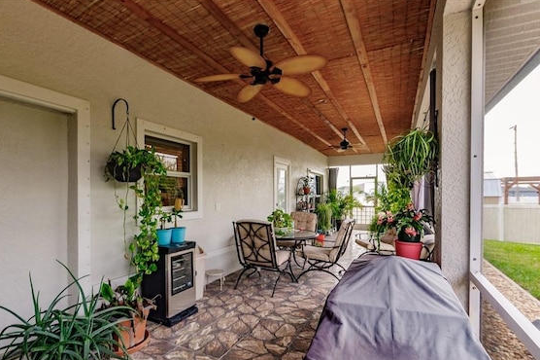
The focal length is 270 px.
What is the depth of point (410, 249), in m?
1.99
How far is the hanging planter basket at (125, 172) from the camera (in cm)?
261.3
